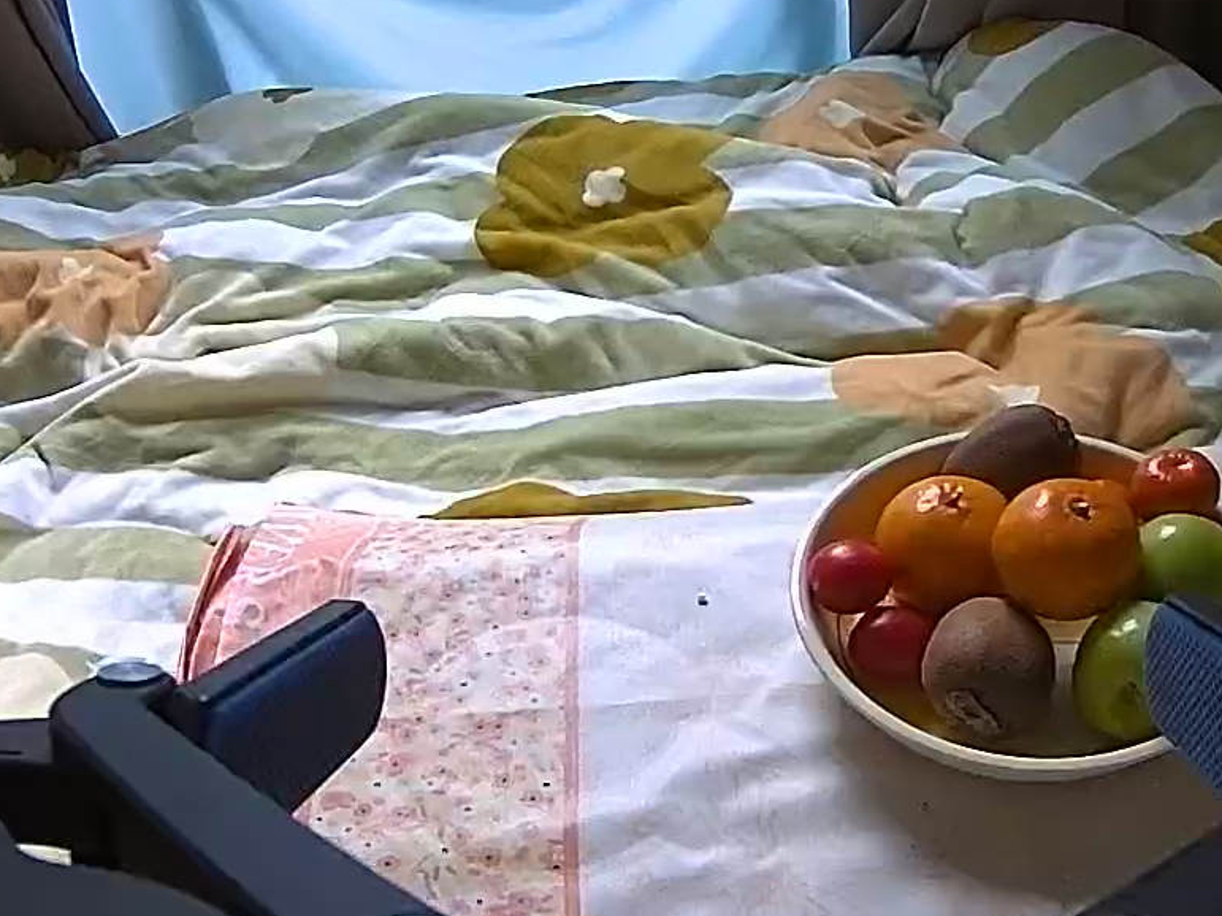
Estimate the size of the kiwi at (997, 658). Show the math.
Actual span ~ 5.1 cm
Opposite edges: (953, 727), (1026, 615)
Span in the image = sqrt((1026 - 953)**2 + (727 - 615)**2) = 134 px
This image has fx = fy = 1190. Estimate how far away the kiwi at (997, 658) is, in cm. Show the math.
Depth = focal length * actual span / span in the image = 1190 * 5.1 / 134 = 45.3 cm
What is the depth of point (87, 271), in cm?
109.8
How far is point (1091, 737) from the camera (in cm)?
43.5
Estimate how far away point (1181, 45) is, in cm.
159.3
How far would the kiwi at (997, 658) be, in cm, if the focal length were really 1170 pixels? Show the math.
Depth = focal length * actual span / span in the image = 1170 * 5.1 / 134 = 44.5 cm
